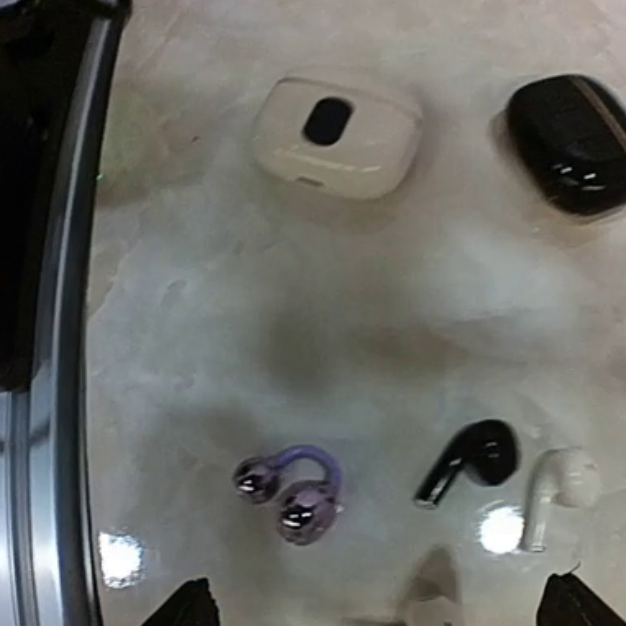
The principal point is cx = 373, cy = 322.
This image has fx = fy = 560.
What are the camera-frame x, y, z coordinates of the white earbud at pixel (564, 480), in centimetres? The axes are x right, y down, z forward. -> (5.3, 4.4, 14.4)
